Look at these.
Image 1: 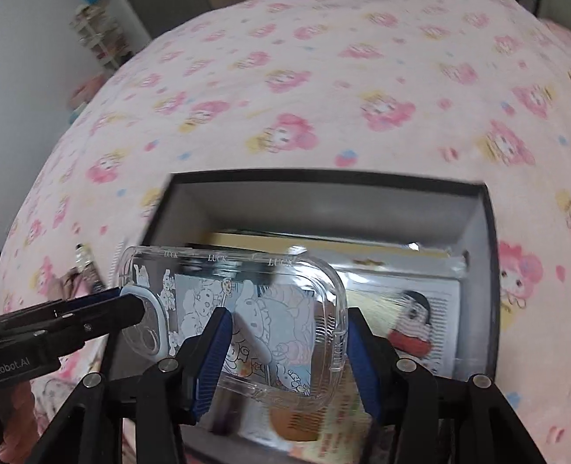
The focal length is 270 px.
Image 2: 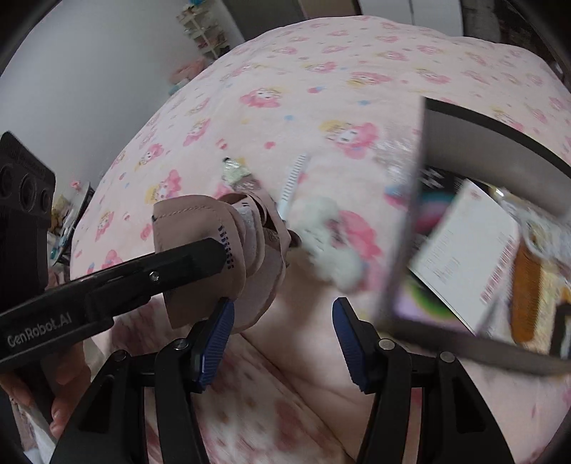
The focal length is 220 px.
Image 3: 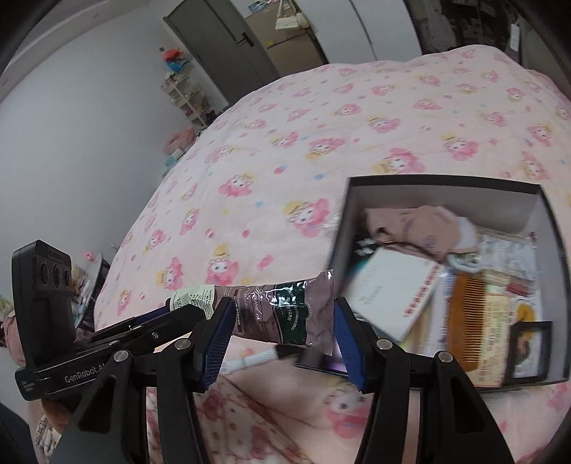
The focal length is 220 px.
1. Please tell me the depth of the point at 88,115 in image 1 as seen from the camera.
72.6 centimetres
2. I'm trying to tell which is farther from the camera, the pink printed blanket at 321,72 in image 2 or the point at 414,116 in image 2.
the pink printed blanket at 321,72 in image 2
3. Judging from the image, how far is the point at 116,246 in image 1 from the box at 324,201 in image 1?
33.2 centimetres
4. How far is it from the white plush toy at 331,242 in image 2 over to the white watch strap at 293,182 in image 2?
12.2 centimetres
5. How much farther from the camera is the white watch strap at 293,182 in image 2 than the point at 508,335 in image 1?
11.5 centimetres
